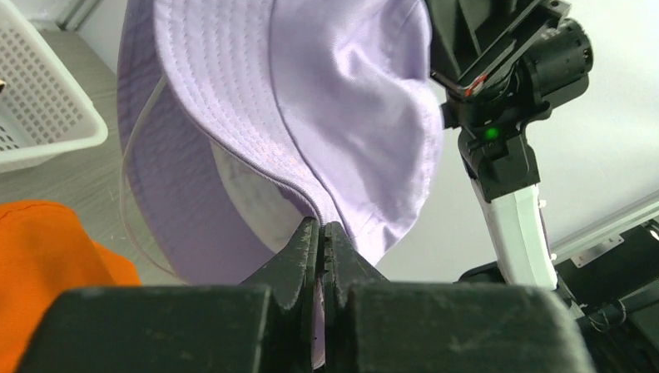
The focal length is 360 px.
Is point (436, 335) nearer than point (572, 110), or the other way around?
point (436, 335)

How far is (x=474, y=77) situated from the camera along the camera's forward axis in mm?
248

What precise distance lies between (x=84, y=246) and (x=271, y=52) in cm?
15.6

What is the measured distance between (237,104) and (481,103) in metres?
0.249

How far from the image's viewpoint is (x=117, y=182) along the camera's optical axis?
1.921 feet

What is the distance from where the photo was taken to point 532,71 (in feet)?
1.035

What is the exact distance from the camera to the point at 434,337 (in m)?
0.032

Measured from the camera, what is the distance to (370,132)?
0.188 m

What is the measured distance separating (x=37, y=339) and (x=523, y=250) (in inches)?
18.55

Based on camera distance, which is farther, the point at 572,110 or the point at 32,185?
the point at 572,110

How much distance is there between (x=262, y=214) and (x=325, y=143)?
0.153ft

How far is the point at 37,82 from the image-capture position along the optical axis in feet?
1.571

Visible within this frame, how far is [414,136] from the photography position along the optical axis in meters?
0.192

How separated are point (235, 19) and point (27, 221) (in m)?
0.156

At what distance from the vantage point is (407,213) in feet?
0.622

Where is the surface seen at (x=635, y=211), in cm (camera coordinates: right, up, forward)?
(63.0, -5.0, 74.4)

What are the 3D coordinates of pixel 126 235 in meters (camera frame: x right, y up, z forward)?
(-0.311, -0.074, 0.542)

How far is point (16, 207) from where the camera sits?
191mm

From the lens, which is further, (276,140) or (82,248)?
(82,248)

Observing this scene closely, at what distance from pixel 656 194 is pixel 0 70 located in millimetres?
1166

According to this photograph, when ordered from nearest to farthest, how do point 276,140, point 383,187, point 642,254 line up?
point 276,140
point 383,187
point 642,254

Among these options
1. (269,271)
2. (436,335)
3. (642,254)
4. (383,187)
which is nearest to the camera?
(436,335)

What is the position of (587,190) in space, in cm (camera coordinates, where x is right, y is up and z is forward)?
(54.4, -0.8, 75.8)
